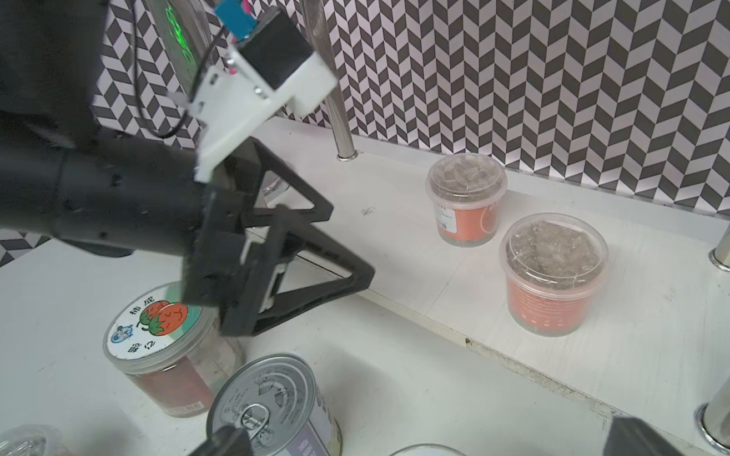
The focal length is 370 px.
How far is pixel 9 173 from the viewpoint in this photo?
0.176m

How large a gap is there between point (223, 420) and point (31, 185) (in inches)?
6.66

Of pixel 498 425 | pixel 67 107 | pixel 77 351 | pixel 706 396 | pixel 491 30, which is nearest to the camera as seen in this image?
pixel 67 107

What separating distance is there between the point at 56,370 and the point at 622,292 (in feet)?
1.829

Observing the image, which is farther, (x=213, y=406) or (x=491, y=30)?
(x=491, y=30)

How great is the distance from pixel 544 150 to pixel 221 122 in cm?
45.8

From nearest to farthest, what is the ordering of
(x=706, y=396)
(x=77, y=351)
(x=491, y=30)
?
(x=706, y=396) → (x=77, y=351) → (x=491, y=30)

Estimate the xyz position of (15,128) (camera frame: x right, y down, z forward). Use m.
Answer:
(-0.149, -0.040, 0.177)

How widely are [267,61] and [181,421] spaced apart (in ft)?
1.016

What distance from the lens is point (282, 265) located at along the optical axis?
216 millimetres

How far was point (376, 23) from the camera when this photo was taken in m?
0.591

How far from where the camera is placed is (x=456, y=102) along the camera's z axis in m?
0.565

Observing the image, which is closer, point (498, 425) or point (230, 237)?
point (230, 237)

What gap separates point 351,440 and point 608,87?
1.513ft

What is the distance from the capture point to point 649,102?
0.402 m

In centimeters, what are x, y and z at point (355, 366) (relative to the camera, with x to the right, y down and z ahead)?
(-0.6, 12.3, 35.8)

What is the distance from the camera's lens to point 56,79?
166mm

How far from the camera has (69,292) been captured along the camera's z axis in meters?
0.516

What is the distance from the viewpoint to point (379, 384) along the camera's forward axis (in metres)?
0.341

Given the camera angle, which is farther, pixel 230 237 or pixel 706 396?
pixel 706 396

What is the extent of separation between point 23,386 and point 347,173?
1.306ft

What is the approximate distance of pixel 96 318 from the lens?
0.471 m

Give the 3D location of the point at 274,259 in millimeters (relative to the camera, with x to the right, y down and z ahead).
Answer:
(-47, 16, 206)
